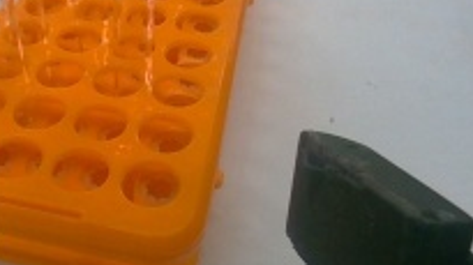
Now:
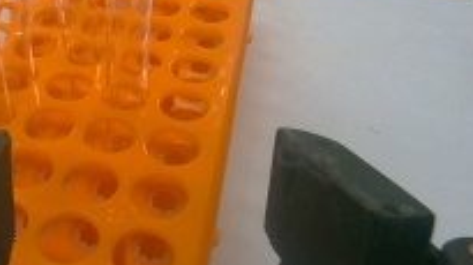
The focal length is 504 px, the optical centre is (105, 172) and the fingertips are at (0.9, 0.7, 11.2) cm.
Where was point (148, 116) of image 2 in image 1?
[154, 64]
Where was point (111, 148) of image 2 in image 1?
[119, 93]
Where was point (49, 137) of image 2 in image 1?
[59, 84]
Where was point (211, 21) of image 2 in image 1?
out of view
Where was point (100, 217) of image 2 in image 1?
[109, 152]
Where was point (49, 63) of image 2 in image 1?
[59, 19]
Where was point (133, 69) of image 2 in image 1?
[139, 24]
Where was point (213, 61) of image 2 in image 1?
[215, 15]
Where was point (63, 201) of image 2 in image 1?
[74, 139]
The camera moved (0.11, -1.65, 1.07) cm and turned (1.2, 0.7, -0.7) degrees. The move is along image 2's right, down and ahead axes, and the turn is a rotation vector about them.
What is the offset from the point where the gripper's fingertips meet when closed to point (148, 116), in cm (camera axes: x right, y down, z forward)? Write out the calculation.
Same point in image 1: (154, 64)
Lens distortion: small
Without the rotation = (154, 64) rotated by (-1.2, -0.7, 0.7) degrees = (149, 76)
Disparity in y = 76 − 116 = -40 px
Pixels from centre = 76 − 172 = -96 px
Depth = (focal length × move down − pixels from centre × move ahead) ÷ disparity = (504 × (-1.65) − (-96) × 1.07) ÷ (-40) = (-831.6 − (-102.72)) ÷ (-40) = -728.88 ÷ (-40) = 18.2 cm
Right of the camera = (x − centre x) × depth ÷ focal length = (148 − 105) × 18.2 ÷ 504 = 1.6 cm
Down from the camera = (y − centre y) × depth ÷ focal length = (116 − 172) × 18.2 ÷ 504 = -2.0 cm
Offset = (right, down, depth) − fingertips = (1.6, -2.0, 18.2) − (0.9, 0.7, 11.2) = (0.7, -2.7, 7.0) cm
Between the fingers? no
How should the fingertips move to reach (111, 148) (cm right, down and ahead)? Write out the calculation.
Same point in image 1: (119, 93)
Lens distortion: small
Without the rotation = (119, 93) rotated by (-1.2, -0.7, 0.7) degrees = (114, 104)
Disparity in y = 104 − 148 = -44 px
Pixels from centre = 104 − 172 = -68 px
Depth = (focal length × move down − pixels from centre × move ahead) ÷ disparity = (504 × (-1.65) − (-68) × 1.07) ÷ (-44) = (-831.6 − (-72.76)) ÷ (-44) = -758.84 ÷ (-44) = 17.2 cm
Right of the camera = (x − centre x) × depth ÷ focal length = (111 − 105) × 17.2 ÷ 504 = 0.2 cm
Down from the camera = (y − centre y) × depth ÷ focal length = (148 − 172) × 17.2 ÷ 504 = -0.8 cm
Offset = (right, down, depth) − fingertips = (0.2, -0.8, 17.2) − (0.9, 0.7, 11.2) = (-0.7, -1.5, 6.0) cm
Between the fingers? no
